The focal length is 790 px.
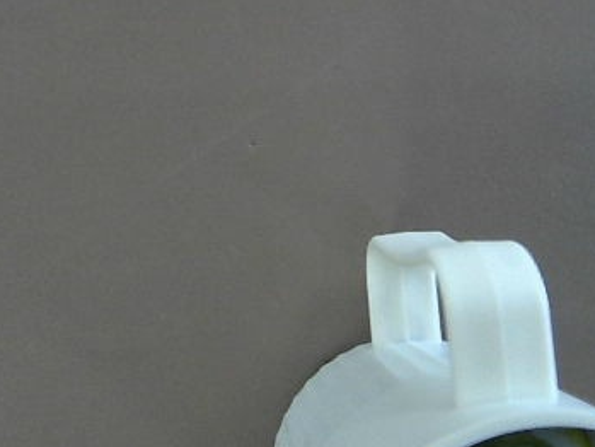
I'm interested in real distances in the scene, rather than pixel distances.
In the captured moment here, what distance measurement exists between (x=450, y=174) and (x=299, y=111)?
0.156ft

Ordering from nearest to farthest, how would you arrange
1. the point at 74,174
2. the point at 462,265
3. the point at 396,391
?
the point at 462,265
the point at 396,391
the point at 74,174

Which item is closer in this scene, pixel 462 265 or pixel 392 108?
pixel 462 265

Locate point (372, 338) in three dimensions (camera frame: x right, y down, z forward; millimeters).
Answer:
(21, 32, 231)

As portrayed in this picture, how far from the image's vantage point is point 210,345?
22.6cm

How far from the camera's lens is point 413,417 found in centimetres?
16.6

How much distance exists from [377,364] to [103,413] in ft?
0.256

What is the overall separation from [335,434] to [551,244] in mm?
90

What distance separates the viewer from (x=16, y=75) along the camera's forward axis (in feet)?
0.717

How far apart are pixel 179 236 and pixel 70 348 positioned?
4.4 cm

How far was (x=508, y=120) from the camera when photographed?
9.24 inches

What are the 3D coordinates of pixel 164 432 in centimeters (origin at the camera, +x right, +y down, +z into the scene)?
(-3.7, 5.8, 22.5)

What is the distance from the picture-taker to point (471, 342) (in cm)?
15.0

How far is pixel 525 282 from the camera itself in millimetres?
151

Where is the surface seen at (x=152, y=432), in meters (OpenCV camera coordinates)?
(-0.041, 0.058, 0.225)

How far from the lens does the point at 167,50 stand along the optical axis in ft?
0.732

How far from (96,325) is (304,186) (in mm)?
71

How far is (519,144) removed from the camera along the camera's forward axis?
0.772 ft

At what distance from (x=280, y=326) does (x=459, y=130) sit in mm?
77

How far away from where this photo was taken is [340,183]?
23.0 cm

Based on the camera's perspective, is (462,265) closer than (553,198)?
Yes

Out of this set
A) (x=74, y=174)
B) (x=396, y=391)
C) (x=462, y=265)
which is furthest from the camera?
(x=74, y=174)

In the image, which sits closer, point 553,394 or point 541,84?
point 553,394
